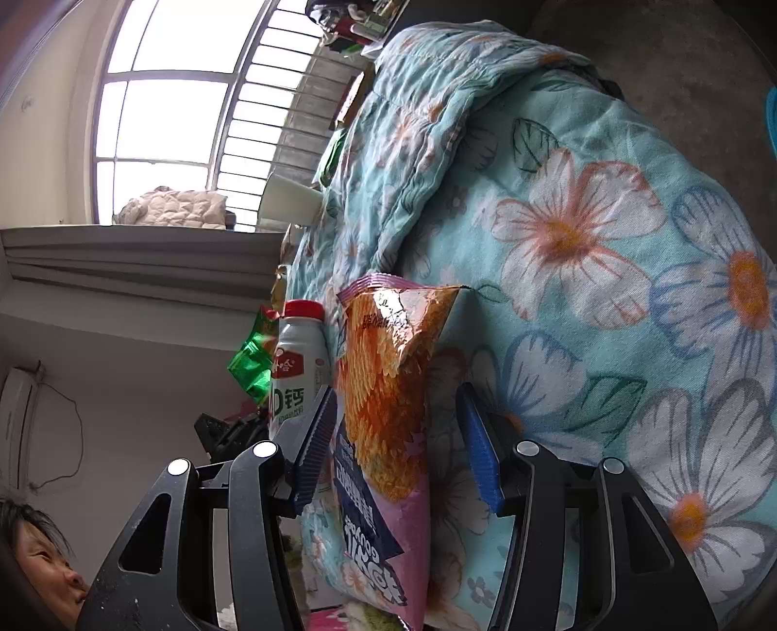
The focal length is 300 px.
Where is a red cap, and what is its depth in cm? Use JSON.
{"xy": [295, 307], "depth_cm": 27.4}
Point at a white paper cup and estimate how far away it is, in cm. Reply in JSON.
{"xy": [290, 202], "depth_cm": 36.2}
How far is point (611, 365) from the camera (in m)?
0.07
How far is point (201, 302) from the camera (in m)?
1.32
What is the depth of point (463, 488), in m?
0.11
